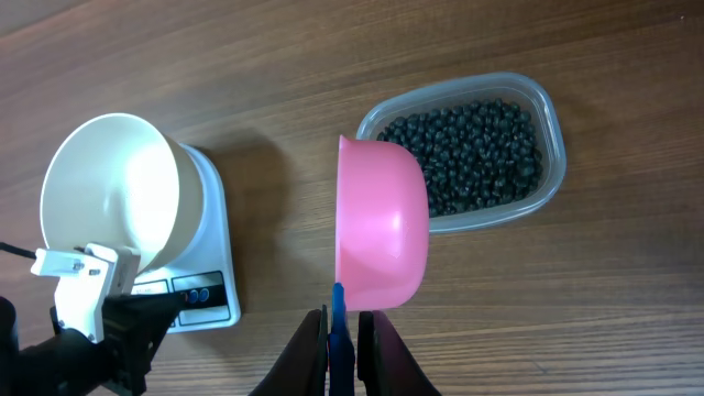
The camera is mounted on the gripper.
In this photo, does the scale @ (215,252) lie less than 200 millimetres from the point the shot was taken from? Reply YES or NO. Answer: NO
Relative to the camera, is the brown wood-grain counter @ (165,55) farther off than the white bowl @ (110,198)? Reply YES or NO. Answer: YES
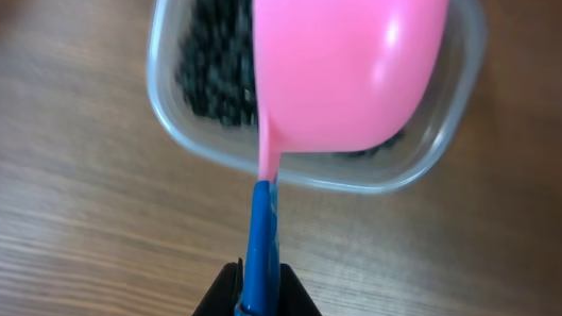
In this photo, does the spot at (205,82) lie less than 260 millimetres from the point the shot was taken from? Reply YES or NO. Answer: YES
